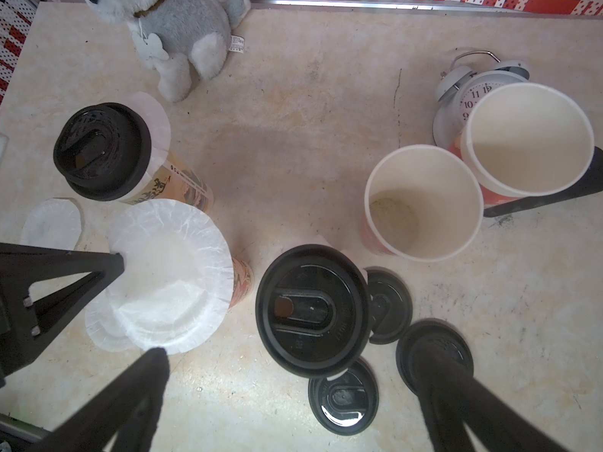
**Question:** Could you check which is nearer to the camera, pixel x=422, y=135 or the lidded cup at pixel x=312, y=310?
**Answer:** It's the lidded cup at pixel x=312, y=310.

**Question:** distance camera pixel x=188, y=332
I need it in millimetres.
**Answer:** It's roughly 205 millimetres from the lens.

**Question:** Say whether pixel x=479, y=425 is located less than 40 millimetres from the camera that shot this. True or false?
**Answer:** False

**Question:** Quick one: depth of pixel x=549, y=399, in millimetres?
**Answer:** Close to 324 millimetres.

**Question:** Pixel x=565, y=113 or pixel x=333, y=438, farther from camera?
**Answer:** Farther: pixel x=333, y=438

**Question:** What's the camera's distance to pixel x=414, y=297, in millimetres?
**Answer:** About 356 millimetres from the camera.

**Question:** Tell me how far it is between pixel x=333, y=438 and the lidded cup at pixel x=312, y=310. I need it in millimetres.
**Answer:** Around 249 millimetres, point to point.

